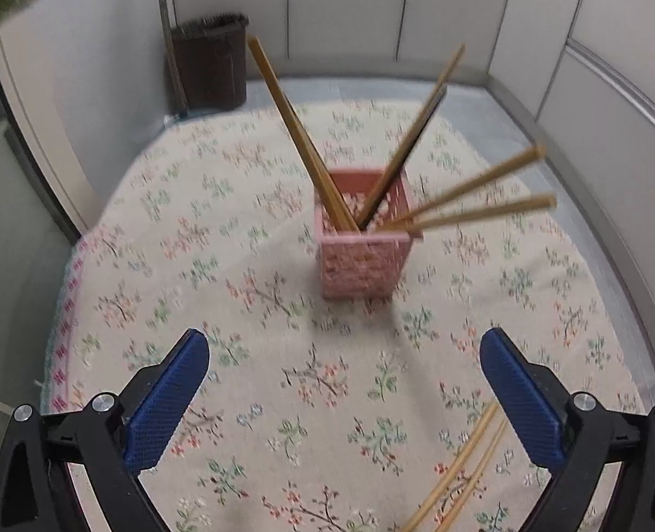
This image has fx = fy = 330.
Checking point [564, 98] against point [464, 80], the one with less depth is point [564, 98].
Depth-wise, point [309, 75] exceeds point [105, 182] by 50.5 centimetres.
The camera sees point [202, 287] at a depth of 31.6 centimetres.
Depth comparison of point [92, 203] and point [349, 80]: the farther is point [349, 80].
